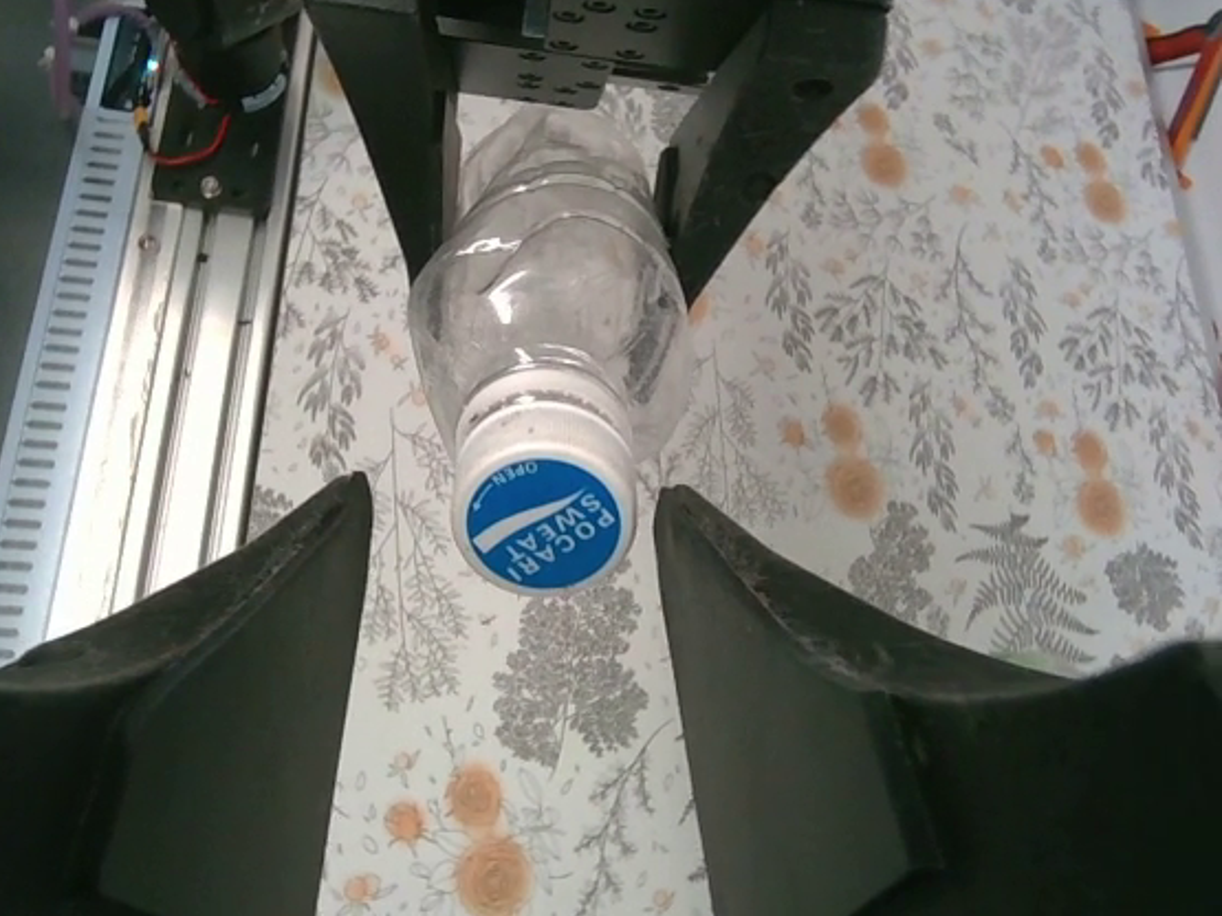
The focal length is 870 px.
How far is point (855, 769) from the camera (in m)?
0.062
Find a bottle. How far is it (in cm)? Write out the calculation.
Location: (549, 315)
Opposite edges: (422, 376), (685, 319)
Span in pixels = √((685 - 422)² + (376 - 319)²) = 269 px
True span ≈ 5.7 cm
Distance = focal length · true span / span in pixels = 870 · 5.7 / 269 = 18.4 cm
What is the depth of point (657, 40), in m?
0.179
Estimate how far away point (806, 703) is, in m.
0.072
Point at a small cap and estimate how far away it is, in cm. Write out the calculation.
Location: (544, 476)
Opposite edges: (544, 368), (544, 593)
Span in pixels = 593 - 368 = 225 px
True span ≈ 3.7 cm
Distance = focal length · true span / span in pixels = 870 · 3.7 / 225 = 14.3 cm
